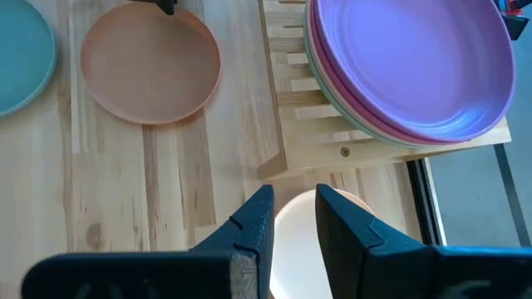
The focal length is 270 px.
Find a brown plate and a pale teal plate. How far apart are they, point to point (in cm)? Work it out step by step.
Brown plate: pixel (150, 54), depth ≈ 39.7 cm
Pale teal plate: pixel (28, 50), depth ≈ 35.9 cm
Offset in the image plane ≈ 14.8 cm
Depth offset = 39.7 - 35.9 = 3.8 cm
Distance = √(offset in the image plane² + depth offset²) = √(14.8² + 3.8²) = 15.3 cm
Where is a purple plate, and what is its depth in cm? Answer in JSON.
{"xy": [420, 54], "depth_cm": 23.9}
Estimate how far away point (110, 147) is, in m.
0.363
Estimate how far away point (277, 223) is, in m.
0.385
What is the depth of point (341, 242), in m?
0.076
